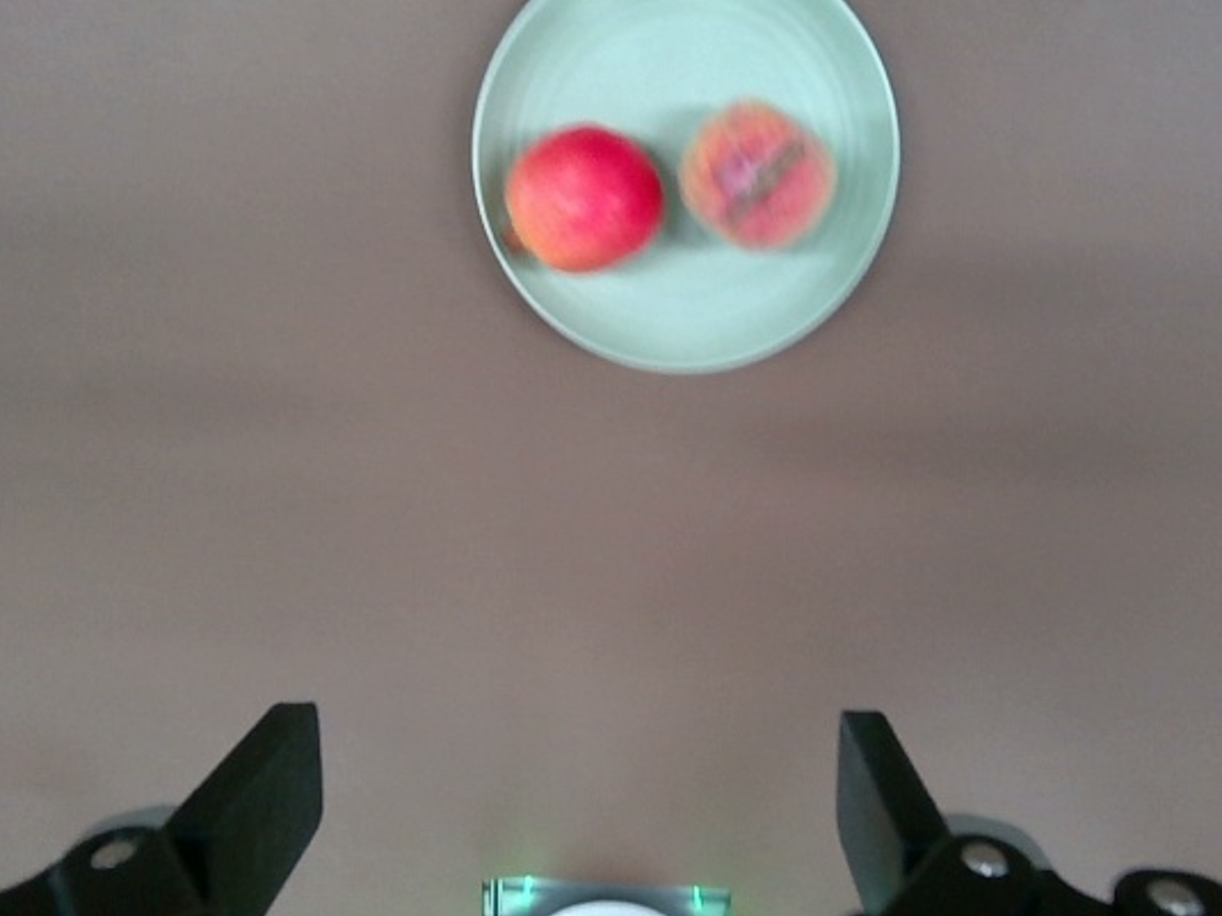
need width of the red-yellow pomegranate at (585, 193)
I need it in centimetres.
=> 7.9 cm wide.
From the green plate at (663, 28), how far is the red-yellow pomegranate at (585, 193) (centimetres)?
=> My estimate is 10.8 cm.
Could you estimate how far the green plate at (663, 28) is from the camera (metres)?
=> About 0.465 m.
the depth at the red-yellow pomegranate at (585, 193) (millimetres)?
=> Roughly 432 mm from the viewpoint.
